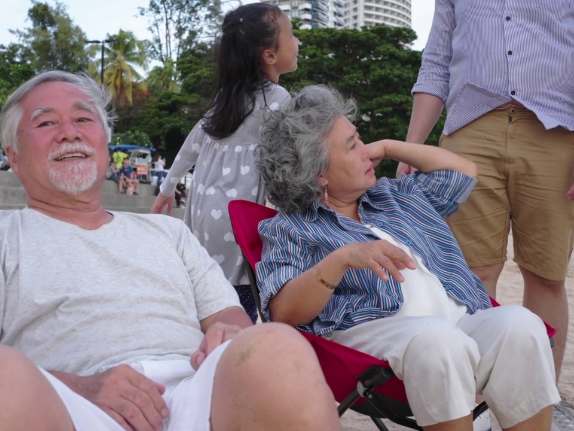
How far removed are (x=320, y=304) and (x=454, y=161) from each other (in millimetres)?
968

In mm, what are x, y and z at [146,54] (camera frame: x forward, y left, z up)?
(50614, 10790, 12400)

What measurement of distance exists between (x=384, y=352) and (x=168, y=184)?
5.53ft

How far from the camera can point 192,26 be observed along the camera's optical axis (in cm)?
5031

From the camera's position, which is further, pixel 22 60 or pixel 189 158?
pixel 22 60

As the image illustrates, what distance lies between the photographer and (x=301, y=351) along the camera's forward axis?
1.37m

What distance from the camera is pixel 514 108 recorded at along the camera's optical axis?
2996 millimetres

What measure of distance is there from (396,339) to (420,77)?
182cm

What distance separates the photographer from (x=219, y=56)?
10.9 ft

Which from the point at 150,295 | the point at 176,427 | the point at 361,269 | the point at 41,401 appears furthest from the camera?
the point at 361,269

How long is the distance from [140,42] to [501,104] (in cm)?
4812

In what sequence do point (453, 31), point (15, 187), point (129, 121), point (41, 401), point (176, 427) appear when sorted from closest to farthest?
1. point (41, 401)
2. point (176, 427)
3. point (453, 31)
4. point (15, 187)
5. point (129, 121)

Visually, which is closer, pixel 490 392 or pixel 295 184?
pixel 490 392

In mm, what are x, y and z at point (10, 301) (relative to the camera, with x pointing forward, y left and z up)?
(1745, 738, -231)

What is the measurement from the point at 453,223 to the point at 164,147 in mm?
40718

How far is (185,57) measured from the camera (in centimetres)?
4634

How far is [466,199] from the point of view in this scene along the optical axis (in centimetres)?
276

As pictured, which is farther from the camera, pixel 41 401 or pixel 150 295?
pixel 150 295

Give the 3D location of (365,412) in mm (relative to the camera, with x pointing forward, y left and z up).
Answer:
(2274, -267, -675)

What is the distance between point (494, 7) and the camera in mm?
3044

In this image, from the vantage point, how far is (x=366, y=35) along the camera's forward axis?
1310 inches

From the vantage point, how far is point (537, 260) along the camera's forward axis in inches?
116

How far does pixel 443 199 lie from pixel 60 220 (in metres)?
1.50
